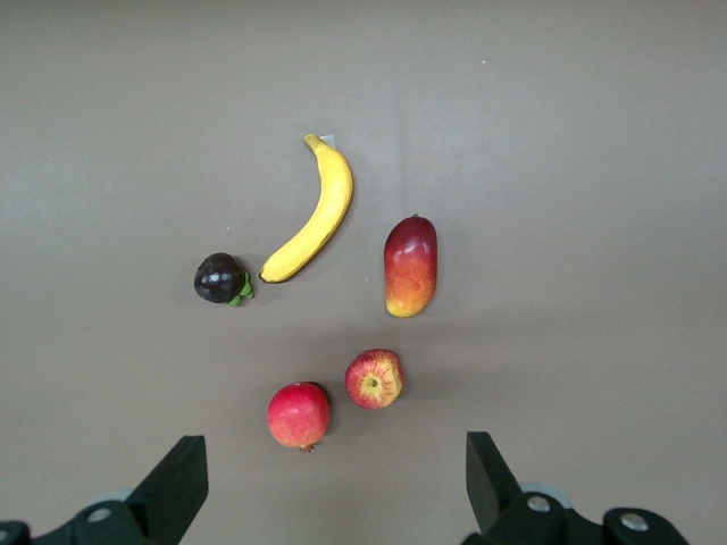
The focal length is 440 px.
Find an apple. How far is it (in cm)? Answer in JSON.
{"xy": [375, 375], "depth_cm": 51.6}
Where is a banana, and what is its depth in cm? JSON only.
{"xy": [299, 250], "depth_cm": 53.4}
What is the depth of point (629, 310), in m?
0.542
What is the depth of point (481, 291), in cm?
55.5
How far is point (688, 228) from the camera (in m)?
0.525
